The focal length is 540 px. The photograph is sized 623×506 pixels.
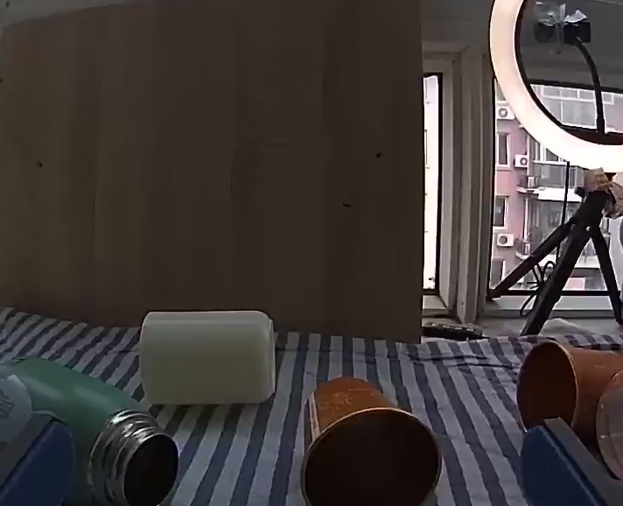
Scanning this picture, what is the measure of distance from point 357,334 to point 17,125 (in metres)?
0.50

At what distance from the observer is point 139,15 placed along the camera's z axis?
59.0 centimetres

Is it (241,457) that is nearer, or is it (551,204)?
(241,457)

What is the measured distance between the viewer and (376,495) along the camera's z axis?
0.27m

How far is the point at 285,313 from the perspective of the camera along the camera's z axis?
586 mm

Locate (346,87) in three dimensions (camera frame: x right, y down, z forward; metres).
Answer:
(0.038, -0.181, 0.571)

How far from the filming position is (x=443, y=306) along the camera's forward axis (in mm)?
672

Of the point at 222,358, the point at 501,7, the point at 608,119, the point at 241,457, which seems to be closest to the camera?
the point at 241,457

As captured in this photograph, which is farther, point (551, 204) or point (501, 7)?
point (551, 204)

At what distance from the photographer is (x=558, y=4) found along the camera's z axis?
546 millimetres

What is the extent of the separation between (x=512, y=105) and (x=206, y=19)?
36.3cm

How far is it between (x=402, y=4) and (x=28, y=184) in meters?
0.50

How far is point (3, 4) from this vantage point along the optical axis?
639mm

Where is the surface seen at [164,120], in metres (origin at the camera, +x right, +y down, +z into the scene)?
(-0.168, -0.153, 0.592)

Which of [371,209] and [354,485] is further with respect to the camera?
[371,209]

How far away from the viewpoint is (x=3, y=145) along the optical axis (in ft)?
2.02

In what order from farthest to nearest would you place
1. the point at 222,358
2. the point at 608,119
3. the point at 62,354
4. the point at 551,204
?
the point at 551,204
the point at 608,119
the point at 62,354
the point at 222,358

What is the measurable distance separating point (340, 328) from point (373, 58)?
299 mm

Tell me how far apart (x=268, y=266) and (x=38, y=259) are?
29.7cm

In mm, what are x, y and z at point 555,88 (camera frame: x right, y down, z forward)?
(285, -192, 565)

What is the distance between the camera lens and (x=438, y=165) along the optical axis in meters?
0.65

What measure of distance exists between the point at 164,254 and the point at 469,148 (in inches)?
14.76

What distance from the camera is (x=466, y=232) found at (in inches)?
25.04
